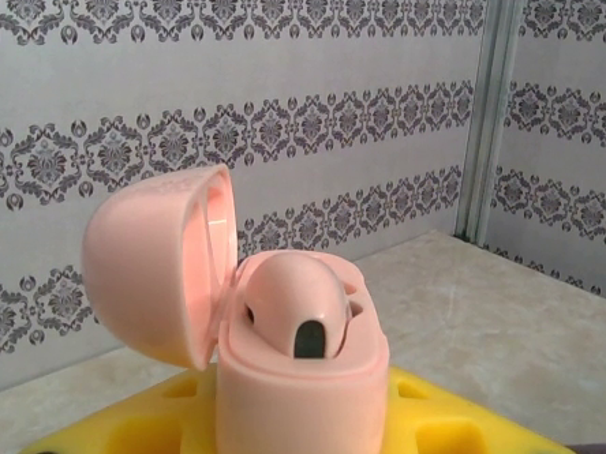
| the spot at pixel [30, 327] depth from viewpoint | 48.7 centimeters |
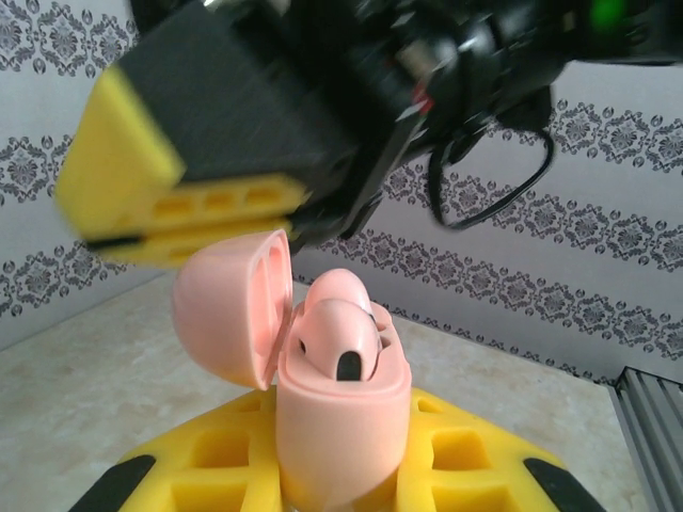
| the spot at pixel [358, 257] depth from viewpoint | 79.1 centimeters |
